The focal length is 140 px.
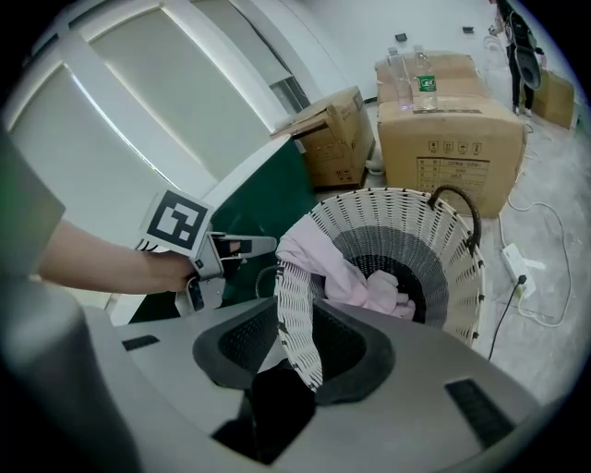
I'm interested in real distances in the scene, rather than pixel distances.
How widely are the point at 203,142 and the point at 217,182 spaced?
36.4 cm

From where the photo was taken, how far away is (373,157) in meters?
0.96

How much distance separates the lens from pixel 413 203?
0.24m

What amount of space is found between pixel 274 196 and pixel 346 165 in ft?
1.61

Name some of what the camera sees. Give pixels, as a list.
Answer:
- basket (462, 278)

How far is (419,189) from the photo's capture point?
46.0 cm

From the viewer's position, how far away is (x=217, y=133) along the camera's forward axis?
877 mm

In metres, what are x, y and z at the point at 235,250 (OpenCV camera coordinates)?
(-0.088, 0.026, 0.192)

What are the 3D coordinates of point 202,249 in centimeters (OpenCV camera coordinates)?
(-10.2, 1.9, 13.5)

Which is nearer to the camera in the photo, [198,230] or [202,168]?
[198,230]

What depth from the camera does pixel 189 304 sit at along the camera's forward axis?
142 mm

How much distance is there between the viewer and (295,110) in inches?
60.40

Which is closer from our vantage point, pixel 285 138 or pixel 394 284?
pixel 394 284

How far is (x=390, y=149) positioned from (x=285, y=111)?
1.09m

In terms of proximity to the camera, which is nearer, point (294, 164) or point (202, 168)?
point (294, 164)

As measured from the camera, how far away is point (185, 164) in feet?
2.25

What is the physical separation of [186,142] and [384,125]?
118.1cm

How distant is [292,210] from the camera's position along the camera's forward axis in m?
0.61
